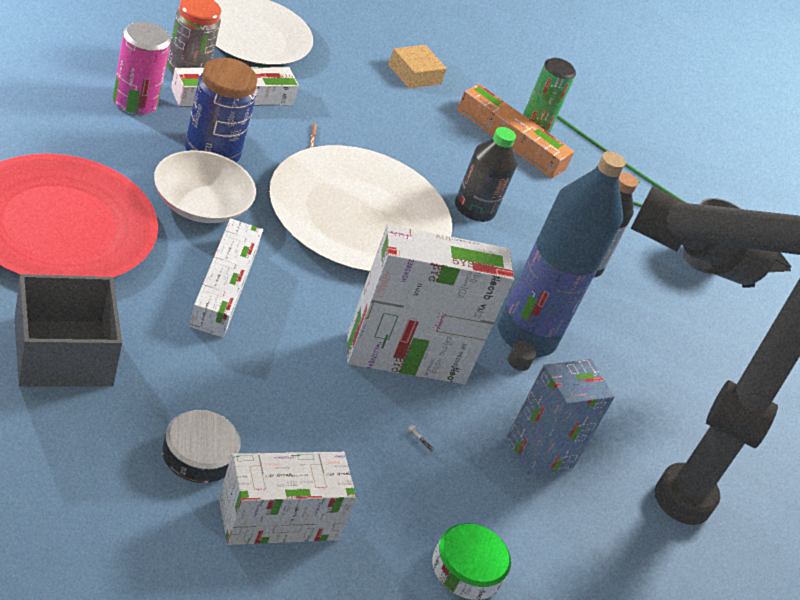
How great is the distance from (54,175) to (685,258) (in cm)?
94.6

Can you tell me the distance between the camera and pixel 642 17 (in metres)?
2.60

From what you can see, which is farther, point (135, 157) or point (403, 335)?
point (135, 157)

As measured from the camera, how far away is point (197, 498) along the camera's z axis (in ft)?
4.92

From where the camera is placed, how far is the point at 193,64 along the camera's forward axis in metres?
2.02

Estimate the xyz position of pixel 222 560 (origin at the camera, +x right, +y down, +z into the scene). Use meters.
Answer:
(-0.191, 0.280, 1.452)

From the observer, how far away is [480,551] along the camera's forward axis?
1.51 meters

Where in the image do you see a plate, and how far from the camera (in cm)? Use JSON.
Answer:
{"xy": [71, 217], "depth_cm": 175.8}

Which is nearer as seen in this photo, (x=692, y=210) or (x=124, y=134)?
(x=692, y=210)

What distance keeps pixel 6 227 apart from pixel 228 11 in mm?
650

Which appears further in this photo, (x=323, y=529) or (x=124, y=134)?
(x=124, y=134)

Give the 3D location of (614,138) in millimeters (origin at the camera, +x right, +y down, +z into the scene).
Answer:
(360, -271, 2264)

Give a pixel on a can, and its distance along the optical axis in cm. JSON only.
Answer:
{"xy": [200, 446], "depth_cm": 150.9}

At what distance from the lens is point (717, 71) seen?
8.293 feet

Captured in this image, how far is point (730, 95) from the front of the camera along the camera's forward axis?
247.7cm

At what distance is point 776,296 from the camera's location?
2.07 m

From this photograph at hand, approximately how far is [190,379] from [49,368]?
0.565 ft

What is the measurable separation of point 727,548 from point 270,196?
0.77 meters

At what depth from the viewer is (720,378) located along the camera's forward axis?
1.90 m
